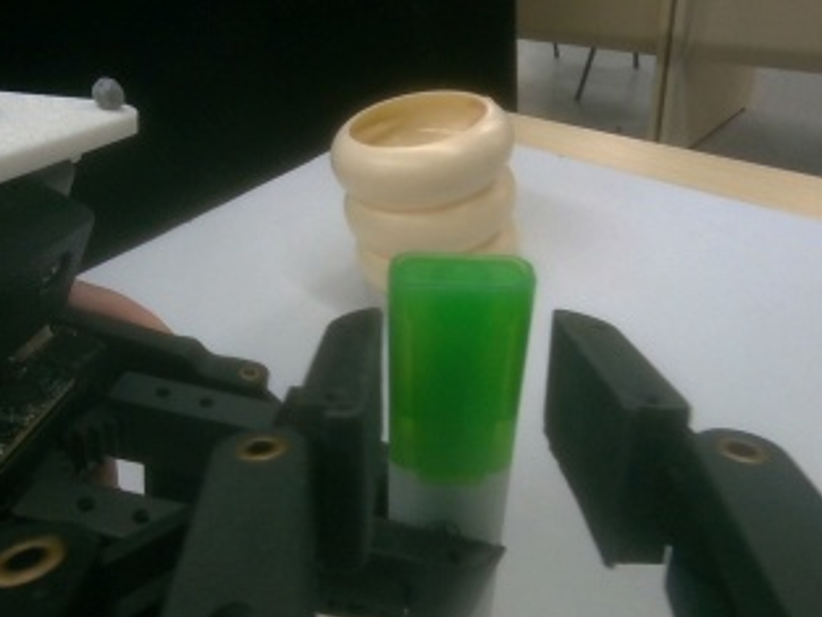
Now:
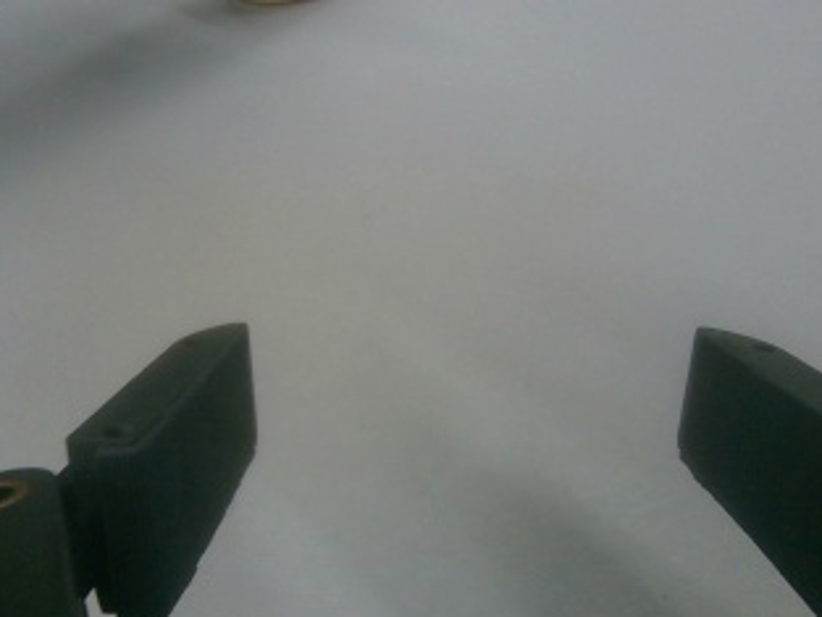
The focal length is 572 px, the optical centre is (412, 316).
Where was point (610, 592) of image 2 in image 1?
out of view
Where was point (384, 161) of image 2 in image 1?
[573, 594]
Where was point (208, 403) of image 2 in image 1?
on the gripper
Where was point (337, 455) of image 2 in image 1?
out of view
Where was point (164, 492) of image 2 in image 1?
on the gripper
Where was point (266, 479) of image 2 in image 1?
out of view
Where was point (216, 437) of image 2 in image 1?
on the gripper
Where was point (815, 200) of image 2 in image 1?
out of view
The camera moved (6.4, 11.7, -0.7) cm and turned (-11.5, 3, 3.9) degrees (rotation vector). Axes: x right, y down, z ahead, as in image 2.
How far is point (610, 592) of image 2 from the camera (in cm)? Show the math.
Match in image 1: out of view, so can't triangulate
Estimated depth ≈ 12.4 cm
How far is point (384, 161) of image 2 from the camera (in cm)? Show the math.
Match in image 1: (573, 594)
Lens distortion: small
With the camera's turn undone = (573, 594) rotated by (11.5, -3, -3.9) degrees = (544, 451)
Parallax in y = 451 − 161 = 290 px
Pixels from centre = 451 − 316 = 135 px
Depth = (focal length × move down − pixels from centre × move ahead) ÷ parallax = (572 × 11.7 − 135 × (-0.7)) ÷ 290 = (6692.4 − (-94.5)) ÷ 290 = 6786.9 ÷ 290 = 23.4 cm
